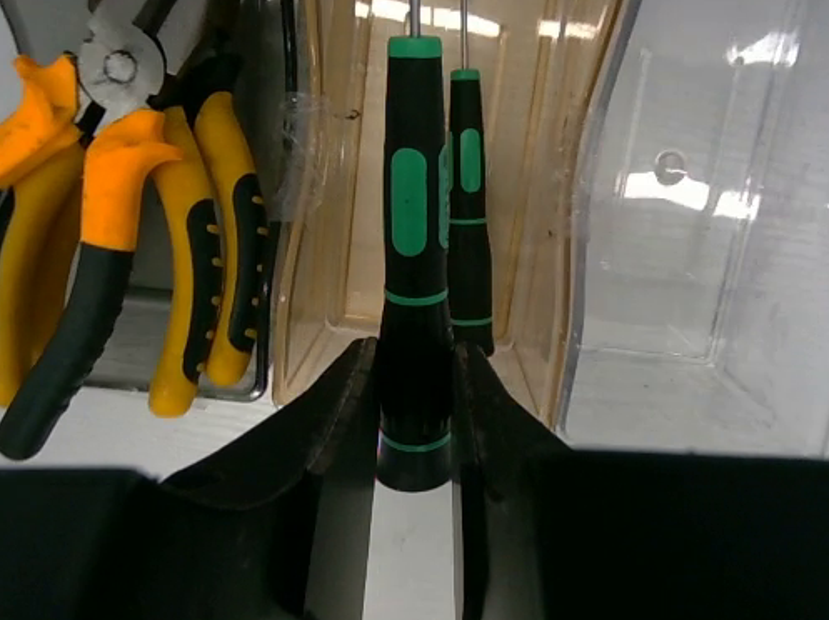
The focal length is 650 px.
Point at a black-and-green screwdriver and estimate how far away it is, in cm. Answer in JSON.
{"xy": [412, 370], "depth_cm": 13.1}
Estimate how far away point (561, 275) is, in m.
0.18
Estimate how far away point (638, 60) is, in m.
0.22
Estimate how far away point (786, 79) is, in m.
0.22
